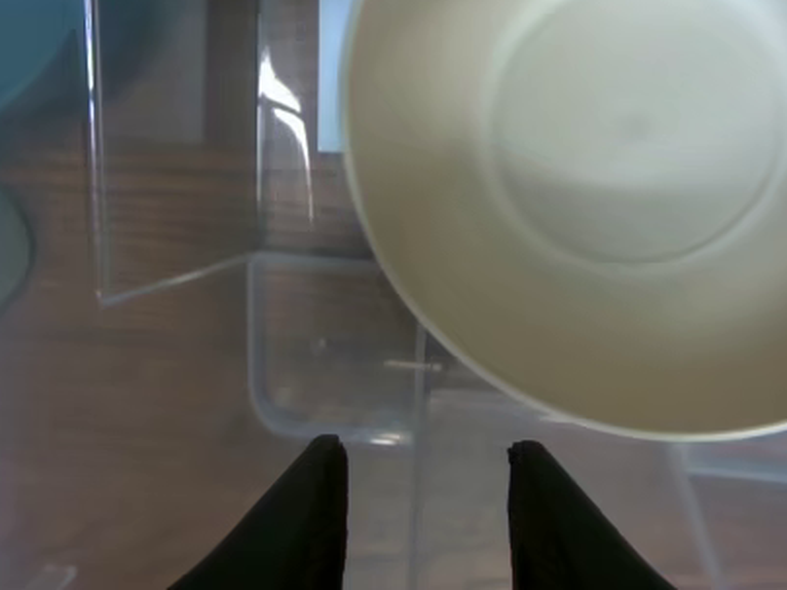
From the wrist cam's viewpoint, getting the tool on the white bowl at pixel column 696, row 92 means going up.
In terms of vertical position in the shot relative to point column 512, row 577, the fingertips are further up.
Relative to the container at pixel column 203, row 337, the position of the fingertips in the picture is lower.
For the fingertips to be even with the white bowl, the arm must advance 5.6 inches.
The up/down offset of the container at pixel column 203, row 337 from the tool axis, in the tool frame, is 3.1 inches down.
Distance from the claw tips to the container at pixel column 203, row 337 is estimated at 7.5 inches.
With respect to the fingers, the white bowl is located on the right.
